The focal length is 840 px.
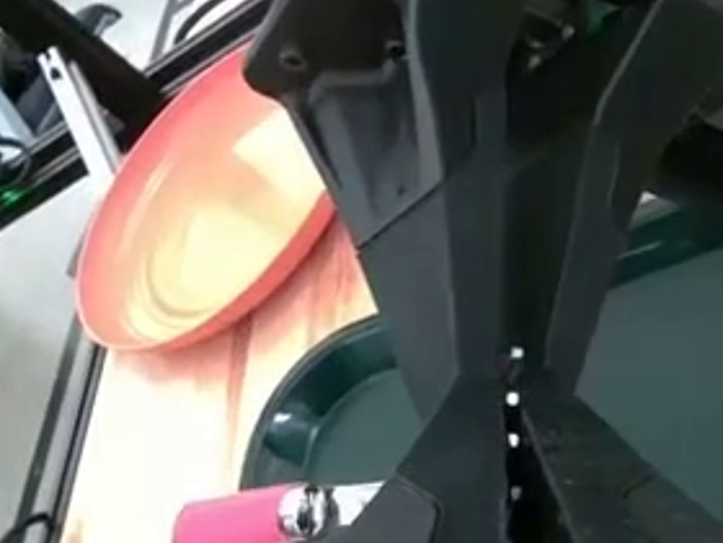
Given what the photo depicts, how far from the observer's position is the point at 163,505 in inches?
18.55

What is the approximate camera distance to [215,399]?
494mm

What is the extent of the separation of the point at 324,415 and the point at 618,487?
36.3 cm

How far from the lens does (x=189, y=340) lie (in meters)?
0.512

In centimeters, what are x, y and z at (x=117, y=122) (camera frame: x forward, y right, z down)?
(72.2, -20.7, -12.6)

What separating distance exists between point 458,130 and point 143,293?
48.7 cm

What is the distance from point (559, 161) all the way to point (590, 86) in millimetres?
15

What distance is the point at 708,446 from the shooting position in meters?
0.296

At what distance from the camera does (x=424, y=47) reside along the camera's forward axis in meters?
0.127

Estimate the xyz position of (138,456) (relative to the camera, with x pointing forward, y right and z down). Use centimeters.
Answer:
(51.3, -13.5, 11.2)

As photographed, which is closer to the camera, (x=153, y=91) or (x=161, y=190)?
(x=161, y=190)

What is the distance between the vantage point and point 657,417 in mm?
314

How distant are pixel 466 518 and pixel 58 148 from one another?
0.814 m

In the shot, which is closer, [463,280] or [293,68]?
[463,280]

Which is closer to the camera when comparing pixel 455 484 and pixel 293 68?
pixel 455 484

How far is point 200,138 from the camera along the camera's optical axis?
64.7 cm

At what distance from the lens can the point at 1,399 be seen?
8.359 feet

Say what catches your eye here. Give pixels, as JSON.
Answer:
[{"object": "red handle", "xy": [236, 533]}]
